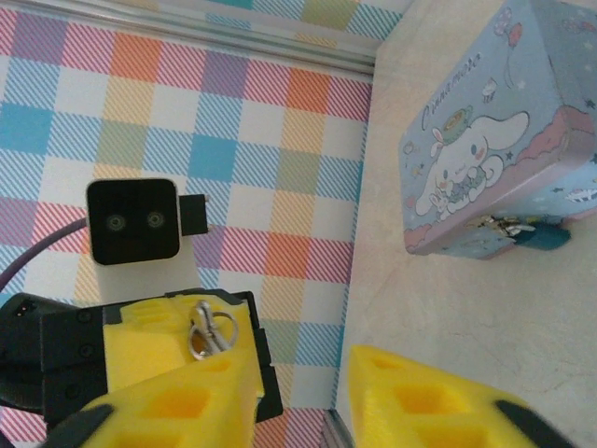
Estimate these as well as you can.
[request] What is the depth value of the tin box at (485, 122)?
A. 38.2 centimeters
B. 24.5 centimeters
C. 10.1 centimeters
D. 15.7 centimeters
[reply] B
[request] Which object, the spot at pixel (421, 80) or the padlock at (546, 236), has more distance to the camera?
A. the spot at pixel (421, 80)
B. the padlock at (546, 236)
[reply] A
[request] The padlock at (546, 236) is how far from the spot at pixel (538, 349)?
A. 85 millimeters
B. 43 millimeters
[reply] A
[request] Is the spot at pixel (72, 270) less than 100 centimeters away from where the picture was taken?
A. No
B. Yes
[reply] B
